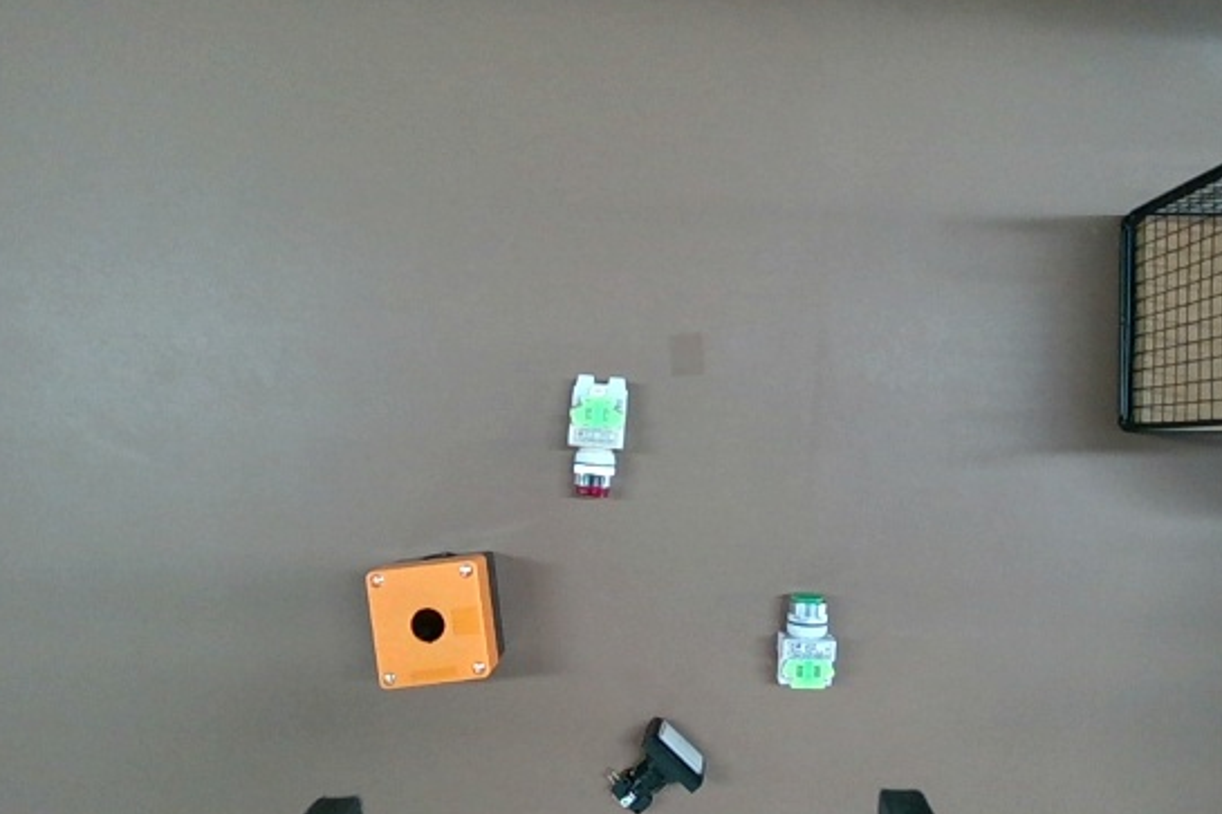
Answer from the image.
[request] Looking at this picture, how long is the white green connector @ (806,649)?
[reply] Approximately 7 cm
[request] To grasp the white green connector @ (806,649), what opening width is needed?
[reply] Approximately 4 cm
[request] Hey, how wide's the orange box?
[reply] Approximately 8 cm
